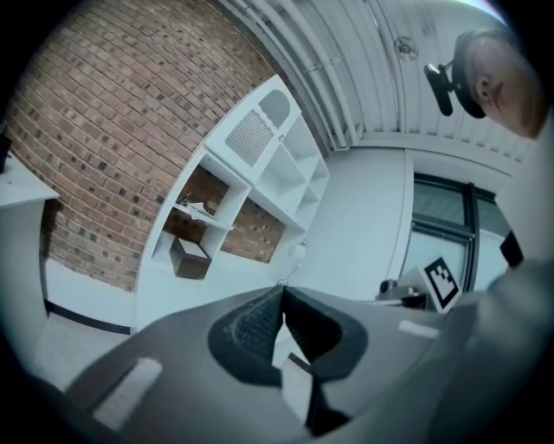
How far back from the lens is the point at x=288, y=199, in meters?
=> Approximately 1.01 m.
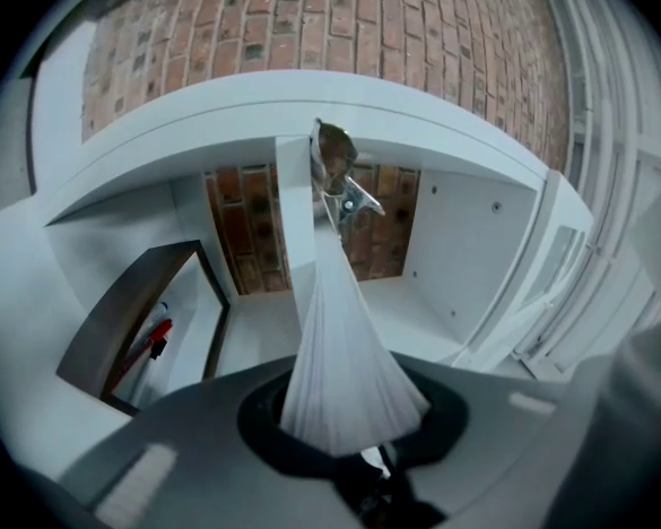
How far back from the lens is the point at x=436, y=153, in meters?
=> Approximately 0.08 m.
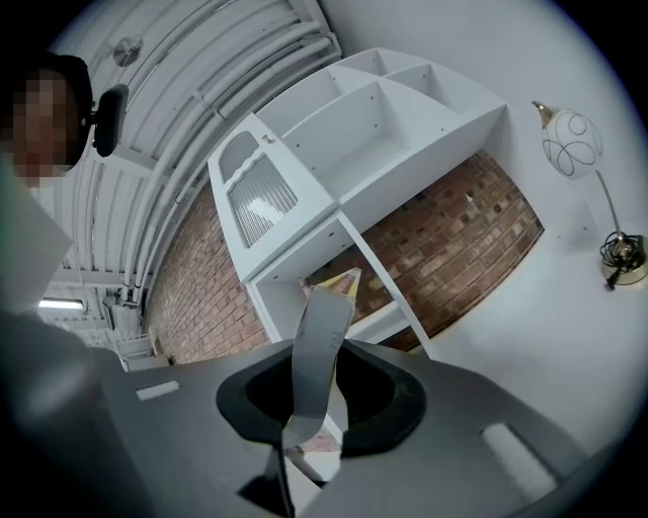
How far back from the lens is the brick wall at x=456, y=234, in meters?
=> Approximately 0.46 m.
